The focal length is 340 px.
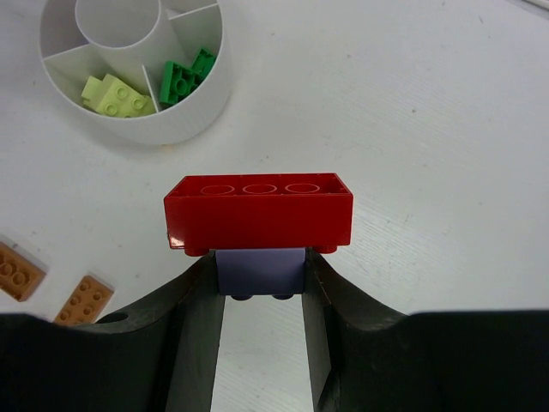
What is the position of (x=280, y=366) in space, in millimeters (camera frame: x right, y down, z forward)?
(5, 153, 329)

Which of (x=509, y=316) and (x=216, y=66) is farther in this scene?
(x=216, y=66)

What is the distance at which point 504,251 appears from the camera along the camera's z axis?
0.34 metres

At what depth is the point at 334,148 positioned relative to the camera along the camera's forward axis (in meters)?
0.35

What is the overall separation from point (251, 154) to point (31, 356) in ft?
1.07

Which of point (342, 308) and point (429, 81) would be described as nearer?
point (342, 308)

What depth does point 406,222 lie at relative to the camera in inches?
13.67

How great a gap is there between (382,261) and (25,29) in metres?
0.46

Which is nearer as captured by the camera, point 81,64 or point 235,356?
point 81,64

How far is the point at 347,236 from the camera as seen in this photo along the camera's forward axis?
4.74 inches

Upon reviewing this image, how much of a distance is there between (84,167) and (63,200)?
1.54 inches

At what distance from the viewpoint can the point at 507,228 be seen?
0.35 metres

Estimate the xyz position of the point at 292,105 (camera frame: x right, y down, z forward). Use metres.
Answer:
(0.017, -0.110, 0.360)

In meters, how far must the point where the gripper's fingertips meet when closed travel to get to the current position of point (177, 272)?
0.22

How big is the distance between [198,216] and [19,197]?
330 mm

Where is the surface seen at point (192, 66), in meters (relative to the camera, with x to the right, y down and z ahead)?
(-0.076, -0.129, 0.308)

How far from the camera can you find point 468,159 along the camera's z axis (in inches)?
14.04

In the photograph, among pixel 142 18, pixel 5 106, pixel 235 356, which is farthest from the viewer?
pixel 5 106

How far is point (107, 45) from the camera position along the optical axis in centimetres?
25.4

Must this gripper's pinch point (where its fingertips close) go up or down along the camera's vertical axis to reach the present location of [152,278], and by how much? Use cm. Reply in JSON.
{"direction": "down", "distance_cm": 5.1}

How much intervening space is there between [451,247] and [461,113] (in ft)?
0.47

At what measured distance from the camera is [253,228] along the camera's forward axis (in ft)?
0.39

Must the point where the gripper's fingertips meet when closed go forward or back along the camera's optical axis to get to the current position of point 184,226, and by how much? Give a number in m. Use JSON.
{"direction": "back", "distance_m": 0.031}

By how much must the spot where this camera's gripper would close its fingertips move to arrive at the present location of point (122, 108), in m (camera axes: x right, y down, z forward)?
(-0.120, -0.100, 0.125)

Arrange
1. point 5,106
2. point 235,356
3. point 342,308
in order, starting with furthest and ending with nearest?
point 5,106 → point 235,356 → point 342,308

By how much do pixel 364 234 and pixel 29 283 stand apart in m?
0.33

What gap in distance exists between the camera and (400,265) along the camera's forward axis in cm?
34.2
